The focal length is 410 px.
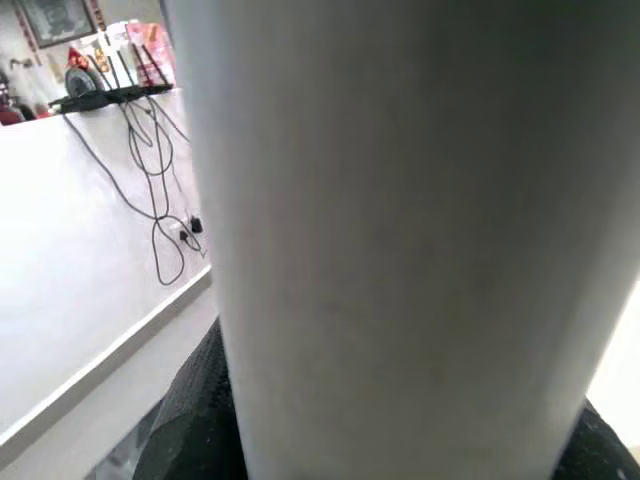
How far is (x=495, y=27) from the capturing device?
0.037m

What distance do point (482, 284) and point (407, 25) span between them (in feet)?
0.094

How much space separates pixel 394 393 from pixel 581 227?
0.030 meters

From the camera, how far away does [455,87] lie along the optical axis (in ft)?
0.128

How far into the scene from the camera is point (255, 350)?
0.057 metres

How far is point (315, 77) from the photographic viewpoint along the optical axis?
0.133 feet

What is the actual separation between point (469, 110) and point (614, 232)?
0.023 metres

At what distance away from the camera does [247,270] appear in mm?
52

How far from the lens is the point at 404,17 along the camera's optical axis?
0.122 ft

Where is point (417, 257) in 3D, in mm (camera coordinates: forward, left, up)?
(46, -11, -2)

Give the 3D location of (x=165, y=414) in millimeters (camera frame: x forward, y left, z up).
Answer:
(65, 24, -28)

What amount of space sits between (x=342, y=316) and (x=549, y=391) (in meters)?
0.031

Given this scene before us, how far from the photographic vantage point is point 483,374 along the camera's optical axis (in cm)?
5.2

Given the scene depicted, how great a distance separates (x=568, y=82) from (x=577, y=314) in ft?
0.091

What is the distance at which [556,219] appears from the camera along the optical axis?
4.3cm

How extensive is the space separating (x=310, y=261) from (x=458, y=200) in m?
0.018

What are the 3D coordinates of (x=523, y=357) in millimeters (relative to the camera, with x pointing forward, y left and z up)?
(51, -26, -15)

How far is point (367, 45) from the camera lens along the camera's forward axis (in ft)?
0.126
